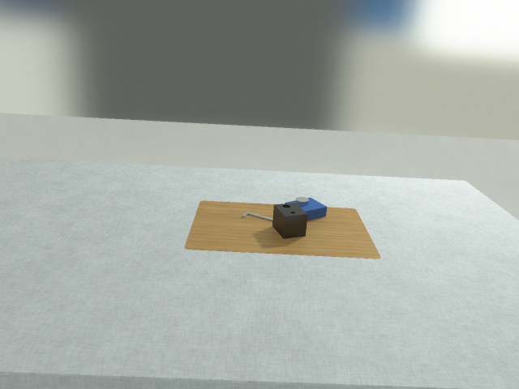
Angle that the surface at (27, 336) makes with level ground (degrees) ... 0 degrees
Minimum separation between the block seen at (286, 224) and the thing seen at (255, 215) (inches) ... 0.8 inches
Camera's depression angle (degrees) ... 22 degrees
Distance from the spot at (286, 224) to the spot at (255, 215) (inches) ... 5.1 inches
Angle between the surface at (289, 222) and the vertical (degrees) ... 0 degrees
